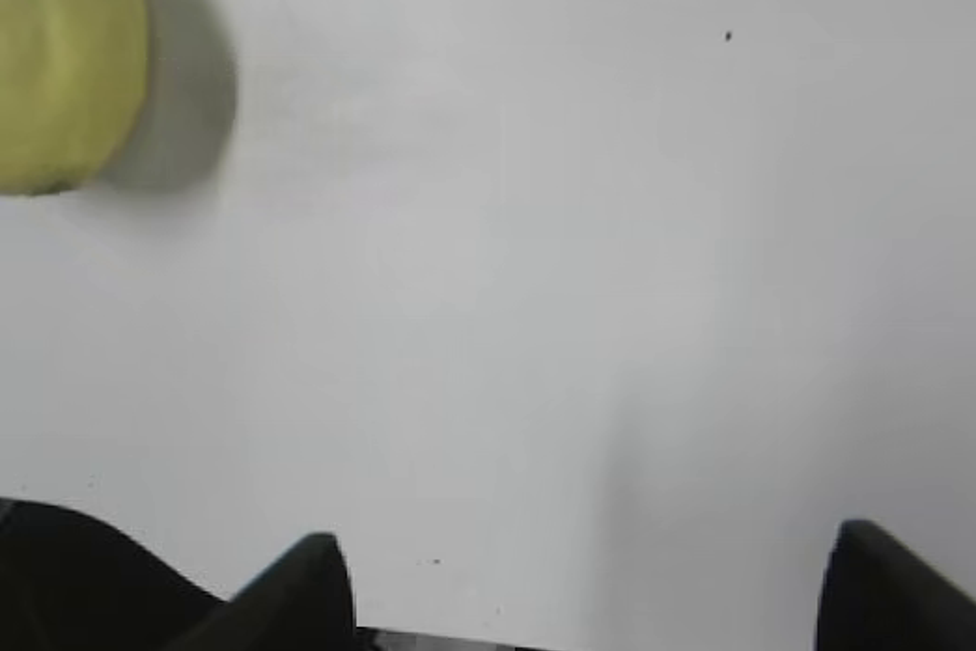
Give me the side offset to the plump yellow lemon-like fruit near (64, 84), measured from the fingertips. [mm] Reply in plain English.
118mm to the left or so.

The plump yellow lemon-like fruit near (64, 84): how far in front of the fingers, along the direction the hand points, in mm? Reply in plain English.
128mm.

Work out whether, in its camera frame, the gripper shifts up or down to point straight at the plump yellow lemon-like fruit near (64, 84). Reply in plain English.
Move up in the image.

